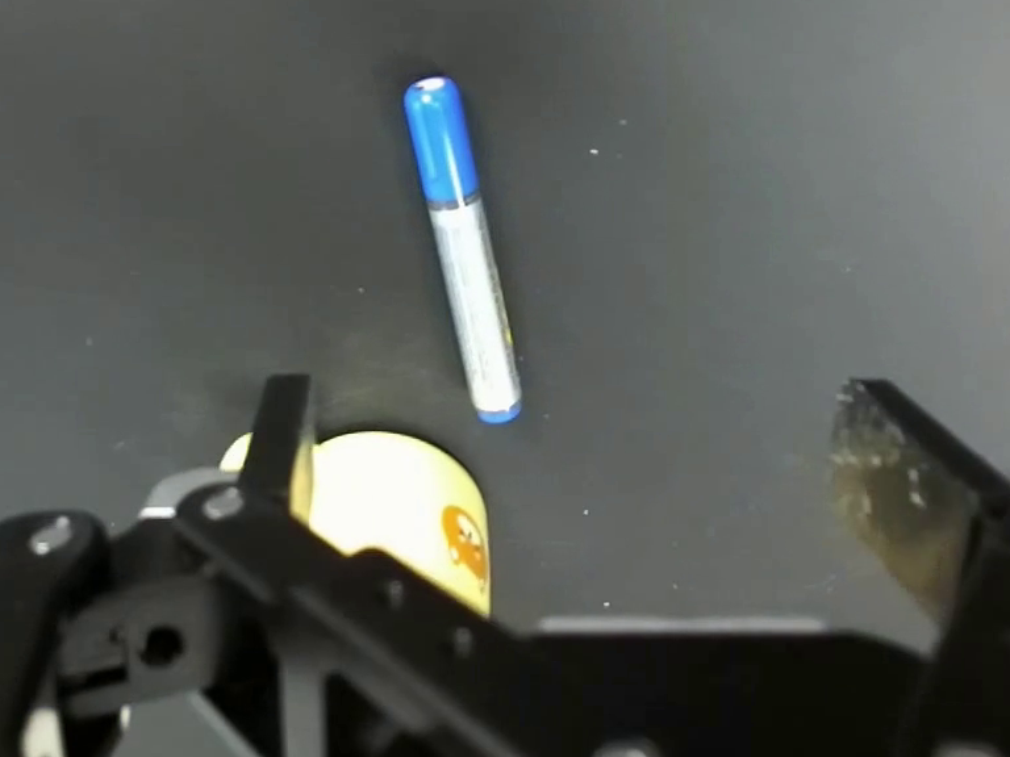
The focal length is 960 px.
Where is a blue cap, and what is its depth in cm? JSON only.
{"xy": [430, 96], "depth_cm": 30.0}
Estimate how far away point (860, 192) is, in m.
0.32
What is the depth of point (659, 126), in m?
0.31
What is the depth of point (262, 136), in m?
0.33
